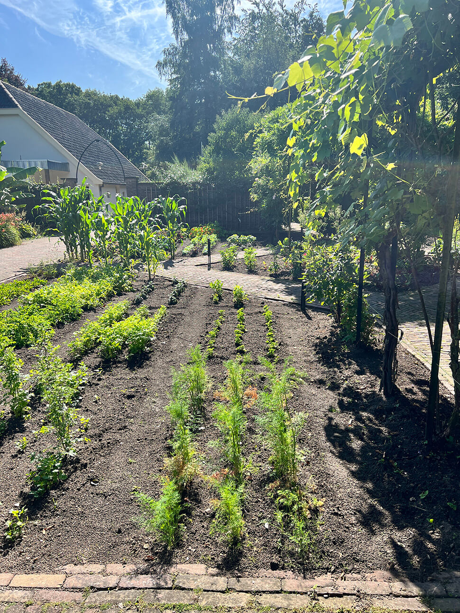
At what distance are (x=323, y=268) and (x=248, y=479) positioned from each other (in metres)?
3.92

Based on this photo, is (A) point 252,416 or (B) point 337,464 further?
(A) point 252,416

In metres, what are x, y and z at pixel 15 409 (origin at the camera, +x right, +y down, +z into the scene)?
(-2.03, 0.98, 3.92)

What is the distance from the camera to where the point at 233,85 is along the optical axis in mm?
38031

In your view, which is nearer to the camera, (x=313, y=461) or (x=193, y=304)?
(x=313, y=461)

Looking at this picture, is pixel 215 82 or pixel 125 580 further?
pixel 215 82

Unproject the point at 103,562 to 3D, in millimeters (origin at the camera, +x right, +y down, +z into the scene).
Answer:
(-764, 1546, 2492)

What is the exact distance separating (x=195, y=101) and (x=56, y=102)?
2227 centimetres

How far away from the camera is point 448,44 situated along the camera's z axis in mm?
2621

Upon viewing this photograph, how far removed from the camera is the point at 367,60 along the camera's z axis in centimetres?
231

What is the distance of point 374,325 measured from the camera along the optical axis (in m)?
6.49

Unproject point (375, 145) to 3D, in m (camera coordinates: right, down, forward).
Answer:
(1.33, -1.47, 3.77)

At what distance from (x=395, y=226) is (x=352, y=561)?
2475 mm

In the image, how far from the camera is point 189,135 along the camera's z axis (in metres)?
40.9

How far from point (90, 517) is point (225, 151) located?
26.1 metres

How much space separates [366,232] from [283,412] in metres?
1.50

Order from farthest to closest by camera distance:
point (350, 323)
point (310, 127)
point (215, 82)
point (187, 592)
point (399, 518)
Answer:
point (215, 82), point (350, 323), point (310, 127), point (399, 518), point (187, 592)

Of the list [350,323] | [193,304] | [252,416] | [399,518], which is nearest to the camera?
[399,518]

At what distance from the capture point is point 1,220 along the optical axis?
1562cm

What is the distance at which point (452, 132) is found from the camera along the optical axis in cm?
318

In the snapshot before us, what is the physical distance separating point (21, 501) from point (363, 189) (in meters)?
3.69

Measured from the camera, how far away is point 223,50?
121 feet

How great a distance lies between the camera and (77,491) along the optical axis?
10.1ft
